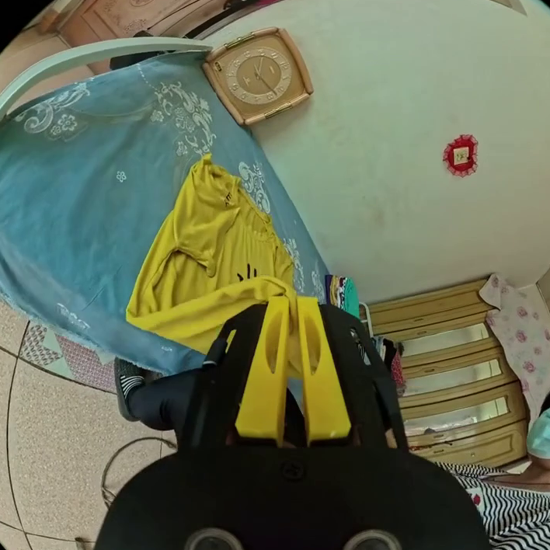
Give an estimate of the distance between point 436,253 and point 447,287. (Unit: metres) Round it. -> 0.7
How far is point 428,353 from where the picture was taken, in metres? Round it. -> 1.9
Give me the depth of point 205,166. (Unit: metres) Round it. -> 0.7
Is point 463,261 nearer than 4 metres to the camera or not? -> Yes.
Is point 447,287 nearer to the point the photo was taken from than point 321,132? -> No.
Could you estimate how far point 394,247 is from the camera, in metres? Round it. -> 1.8
What's the depth to point 436,253, in metres? Round it. -> 1.8
How far off is point 428,353 from point 205,166, in metres? Round it. -> 2.5
